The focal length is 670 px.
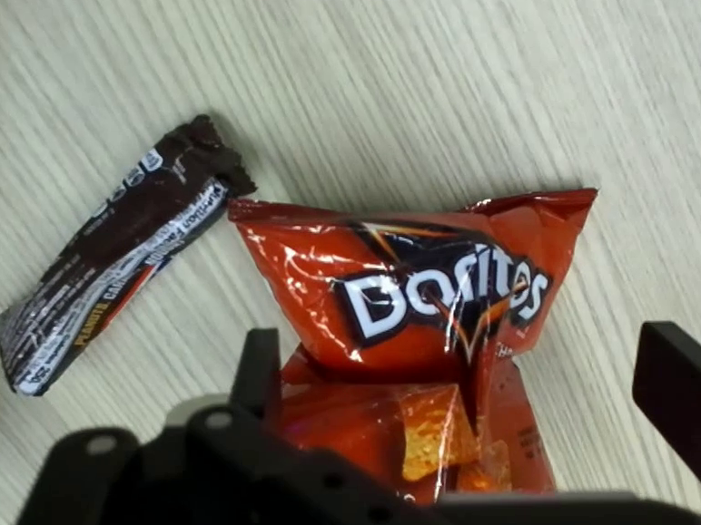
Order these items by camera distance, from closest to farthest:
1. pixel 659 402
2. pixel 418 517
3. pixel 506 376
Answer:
pixel 418 517, pixel 659 402, pixel 506 376

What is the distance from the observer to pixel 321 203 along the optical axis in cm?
25.9

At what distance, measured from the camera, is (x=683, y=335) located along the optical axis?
148mm

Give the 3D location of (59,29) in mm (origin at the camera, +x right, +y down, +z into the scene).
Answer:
(-104, -83, 237)

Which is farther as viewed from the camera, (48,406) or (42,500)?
(48,406)

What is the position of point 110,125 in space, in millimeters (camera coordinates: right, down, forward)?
(-90, -51, 247)

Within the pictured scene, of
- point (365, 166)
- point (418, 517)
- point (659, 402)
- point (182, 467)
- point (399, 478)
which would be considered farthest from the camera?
point (365, 166)

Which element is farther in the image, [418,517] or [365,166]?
[365,166]

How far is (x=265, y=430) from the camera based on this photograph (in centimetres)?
11.3

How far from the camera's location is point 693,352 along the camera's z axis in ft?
0.460

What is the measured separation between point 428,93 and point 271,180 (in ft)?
0.219

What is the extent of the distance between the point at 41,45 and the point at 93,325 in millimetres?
104

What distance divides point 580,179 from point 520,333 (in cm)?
7.2

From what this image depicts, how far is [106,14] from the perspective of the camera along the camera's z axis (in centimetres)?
23.6

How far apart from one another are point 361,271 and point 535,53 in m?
0.107

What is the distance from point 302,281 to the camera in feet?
0.679

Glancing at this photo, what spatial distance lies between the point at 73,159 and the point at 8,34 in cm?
4.8

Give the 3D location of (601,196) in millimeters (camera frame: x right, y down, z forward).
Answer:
(97, -25, 261)

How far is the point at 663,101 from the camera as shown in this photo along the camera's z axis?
25.0cm

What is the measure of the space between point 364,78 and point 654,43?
104 millimetres

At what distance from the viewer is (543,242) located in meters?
0.229

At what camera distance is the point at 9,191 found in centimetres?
25.4

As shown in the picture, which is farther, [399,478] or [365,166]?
[365,166]
